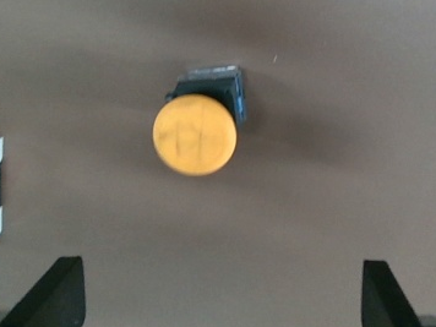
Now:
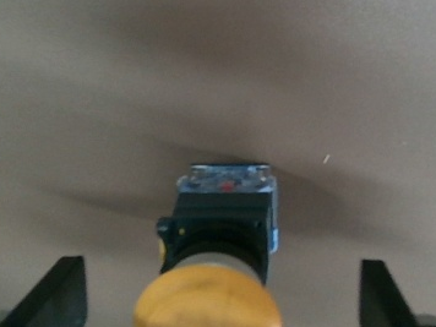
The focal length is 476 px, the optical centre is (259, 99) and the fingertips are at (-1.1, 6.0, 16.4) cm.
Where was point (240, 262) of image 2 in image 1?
[210, 98]
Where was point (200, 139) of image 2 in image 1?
[191, 55]
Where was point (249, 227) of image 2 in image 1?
[221, 93]
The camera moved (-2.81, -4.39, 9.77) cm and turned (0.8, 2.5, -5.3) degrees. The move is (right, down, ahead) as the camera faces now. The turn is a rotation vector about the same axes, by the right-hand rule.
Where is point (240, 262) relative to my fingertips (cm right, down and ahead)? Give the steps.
Match in image 1: (210, 98)
Lens distortion: small
With the camera's turn undone = (210, 98) rotated by (-0.8, -2.5, 5.3) degrees = (189, 99)
Parallax in y = 99 − 262 = -163 px
Pixels from centre = 99 − 99 = 0 px
Depth = (focal length × move down − pixels from centre × move ahead) ÷ parallax = (476 × (-4.39) − 0 × 9.77) ÷ (-163) = (-2089.64 − 0) ÷ (-163) = -2089.64 ÷ (-163) = 12.8 cm
Right of the camera = (x − centre x) × depth ÷ focal length = (240 − 259) × 12.8 ÷ 476 = -0.5 cm
Down from the camera = (y − centre y) × depth ÷ focal length = (262 − 99) × 12.8 ÷ 476 = 4.4 cm
From the fingertips = (right, down, depth) − fingertips = (-0.5, 4.4, 12.8) − (-1.1, 6.0, 16.4) = (0.6, -1.6, -3.6) cm
Between the fingers? no
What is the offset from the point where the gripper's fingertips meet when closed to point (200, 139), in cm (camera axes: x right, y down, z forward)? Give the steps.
Match in image 1: (191, 55)
Lens distortion: small
With the camera's turn undone = (191, 55) rotated by (-0.8, -2.5, 5.3) degrees = (174, 54)
Parallax in y = 54 − 139 = -85 px
Pixels from centre = 54 − 99 = -45 px
Depth = (focal length × move down − pixels from centre × move ahead) ÷ parallax = (476 × (-4.39) − (-45) × 9.77) ÷ (-85) = (-2089.64 − (-439.65)) ÷ (-85) = -1649.99 ÷ (-85) = 19.4 cm
Right of the camera = (x − centre x) × depth ÷ focal length = (200 − 259) × 19.4 ÷ 476 = -2.4 cm
Down from the camera = (y − centre y) × depth ÷ focal length = (139 − 99) × 19.4 ÷ 476 = 1.6 cm
From the fingertips = (right, down, depth) − fingertips = (-2.4, 1.6, 19.4) − (-1.1, 6.0, 16.4) = (-1.3, -4.4, 3.0) cm
Between the fingers? no
